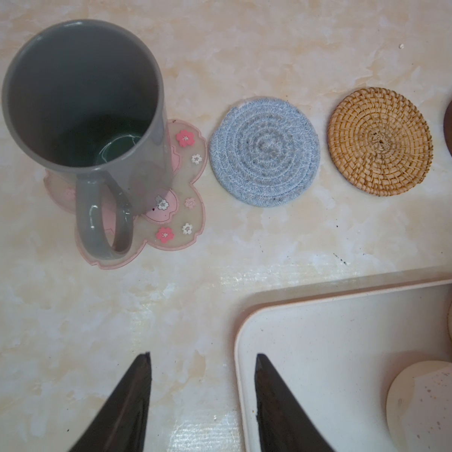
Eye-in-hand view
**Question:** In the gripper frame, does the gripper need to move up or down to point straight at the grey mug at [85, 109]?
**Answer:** Up

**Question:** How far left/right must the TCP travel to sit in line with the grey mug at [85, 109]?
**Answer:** Left by 8.7 centimetres

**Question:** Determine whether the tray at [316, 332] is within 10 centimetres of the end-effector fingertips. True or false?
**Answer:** False

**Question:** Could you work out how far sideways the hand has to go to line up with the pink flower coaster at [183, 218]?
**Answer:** Left by 1.9 centimetres

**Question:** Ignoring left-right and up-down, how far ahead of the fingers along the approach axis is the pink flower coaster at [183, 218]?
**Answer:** 15.1 centimetres

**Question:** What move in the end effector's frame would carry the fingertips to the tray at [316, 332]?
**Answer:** Right by 10.0 centimetres, down by 9.5 centimetres, forward by 9.6 centimetres

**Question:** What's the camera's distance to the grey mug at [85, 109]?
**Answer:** 18.6 centimetres

